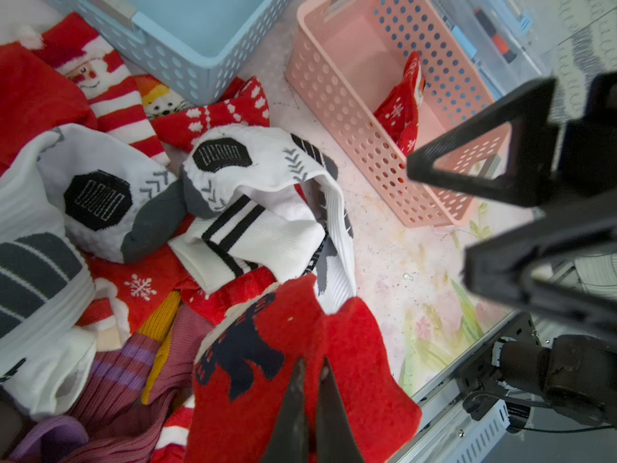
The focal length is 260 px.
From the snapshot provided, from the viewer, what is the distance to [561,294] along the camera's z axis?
6.9cm

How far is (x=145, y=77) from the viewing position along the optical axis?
26.4cm

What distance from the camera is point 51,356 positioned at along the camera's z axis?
17.7cm

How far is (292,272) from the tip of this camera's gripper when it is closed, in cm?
12.7

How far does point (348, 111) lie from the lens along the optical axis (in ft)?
0.98

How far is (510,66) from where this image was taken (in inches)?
14.64

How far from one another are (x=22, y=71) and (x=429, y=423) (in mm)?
563

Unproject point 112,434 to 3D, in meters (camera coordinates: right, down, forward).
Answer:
(-0.153, 0.149, 0.209)

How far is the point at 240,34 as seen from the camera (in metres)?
0.22

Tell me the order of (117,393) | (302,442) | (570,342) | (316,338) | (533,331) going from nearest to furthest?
1. (302,442)
2. (316,338)
3. (117,393)
4. (570,342)
5. (533,331)

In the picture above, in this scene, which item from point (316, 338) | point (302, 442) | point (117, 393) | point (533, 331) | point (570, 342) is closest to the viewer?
point (302, 442)

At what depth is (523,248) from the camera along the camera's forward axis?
0.07m

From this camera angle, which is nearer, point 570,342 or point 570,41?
point 570,342

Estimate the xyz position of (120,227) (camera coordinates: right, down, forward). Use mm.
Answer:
(-154, -3, 215)

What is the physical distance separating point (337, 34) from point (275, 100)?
0.15 metres

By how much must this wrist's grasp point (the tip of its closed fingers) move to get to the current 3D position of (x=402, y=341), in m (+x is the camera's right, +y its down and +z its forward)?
(0.126, 0.091, 0.258)

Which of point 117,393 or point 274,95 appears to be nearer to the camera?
point 117,393

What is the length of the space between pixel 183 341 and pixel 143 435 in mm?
65

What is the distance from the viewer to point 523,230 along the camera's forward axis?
0.219 ft

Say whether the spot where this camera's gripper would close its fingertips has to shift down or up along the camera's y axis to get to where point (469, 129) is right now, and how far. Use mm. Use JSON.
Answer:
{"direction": "up", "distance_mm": 100}

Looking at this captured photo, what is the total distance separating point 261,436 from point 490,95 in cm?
47.4

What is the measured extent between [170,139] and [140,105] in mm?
35

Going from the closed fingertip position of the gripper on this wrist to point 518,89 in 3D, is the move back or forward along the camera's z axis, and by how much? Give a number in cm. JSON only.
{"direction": "forward", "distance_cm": 4.0}

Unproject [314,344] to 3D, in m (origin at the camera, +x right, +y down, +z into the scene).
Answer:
(0.002, 0.037, 0.092)

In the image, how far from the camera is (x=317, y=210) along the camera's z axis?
1.065ft

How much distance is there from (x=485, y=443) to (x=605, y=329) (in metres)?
0.44

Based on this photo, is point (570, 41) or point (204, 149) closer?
point (204, 149)
